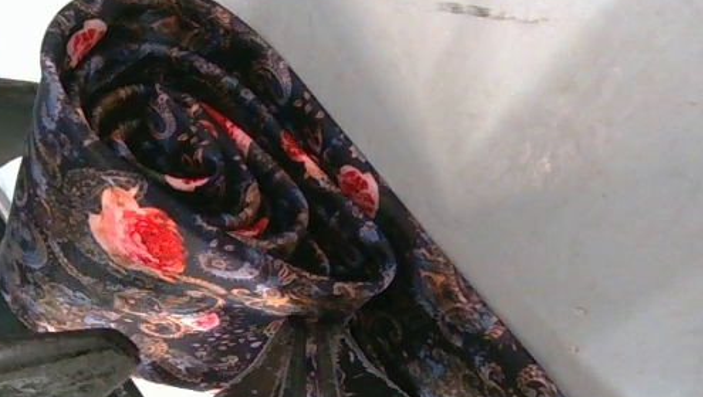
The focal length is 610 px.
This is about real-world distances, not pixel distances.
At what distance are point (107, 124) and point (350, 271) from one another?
5.5 centimetres

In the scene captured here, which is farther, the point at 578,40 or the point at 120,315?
the point at 120,315

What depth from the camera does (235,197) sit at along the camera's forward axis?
4.59 inches

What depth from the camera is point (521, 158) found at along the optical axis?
10.4cm

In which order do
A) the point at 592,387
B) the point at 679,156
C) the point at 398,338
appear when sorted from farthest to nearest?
the point at 398,338, the point at 592,387, the point at 679,156

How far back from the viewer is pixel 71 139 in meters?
0.103

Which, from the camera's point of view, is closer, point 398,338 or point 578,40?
point 578,40

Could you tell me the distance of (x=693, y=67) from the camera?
83mm

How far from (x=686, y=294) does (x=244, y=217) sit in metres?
0.074

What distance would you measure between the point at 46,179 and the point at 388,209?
0.214ft

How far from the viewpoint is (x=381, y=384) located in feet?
0.317

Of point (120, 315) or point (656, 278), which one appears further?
point (120, 315)

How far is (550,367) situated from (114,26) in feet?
0.356

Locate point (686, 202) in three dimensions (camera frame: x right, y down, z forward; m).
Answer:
(0.047, 0.001, 0.088)

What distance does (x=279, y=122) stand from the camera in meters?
0.132

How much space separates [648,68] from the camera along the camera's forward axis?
0.086 metres

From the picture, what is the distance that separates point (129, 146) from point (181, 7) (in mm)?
35

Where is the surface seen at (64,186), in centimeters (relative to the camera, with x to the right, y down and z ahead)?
(-5.2, -0.2, 10.7)

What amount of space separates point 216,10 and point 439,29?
2.11 inches

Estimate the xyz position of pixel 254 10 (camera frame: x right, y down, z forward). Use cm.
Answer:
(-2.1, -4.1, 13.7)

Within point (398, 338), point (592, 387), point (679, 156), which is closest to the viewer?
point (679, 156)

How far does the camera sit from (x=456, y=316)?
0.394ft

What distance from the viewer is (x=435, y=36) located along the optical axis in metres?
0.108
